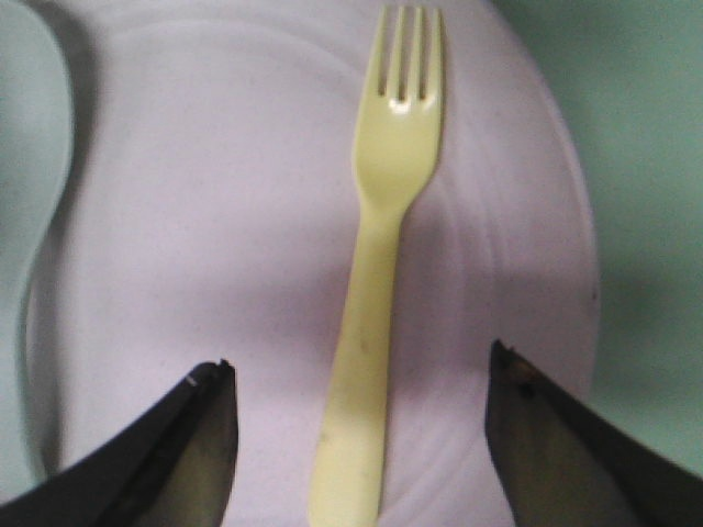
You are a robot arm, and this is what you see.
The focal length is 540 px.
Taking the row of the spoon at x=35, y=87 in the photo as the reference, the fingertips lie below it.
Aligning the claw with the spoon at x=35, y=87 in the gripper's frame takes 10.4 cm left and 5.8 cm up.
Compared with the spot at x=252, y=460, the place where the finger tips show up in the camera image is higher.
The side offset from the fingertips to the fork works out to 1.2 cm right.
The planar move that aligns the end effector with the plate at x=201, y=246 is 5.1 cm left and 1.0 cm up.
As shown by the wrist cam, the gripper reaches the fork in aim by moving up.
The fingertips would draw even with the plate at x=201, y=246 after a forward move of 6.7 cm.
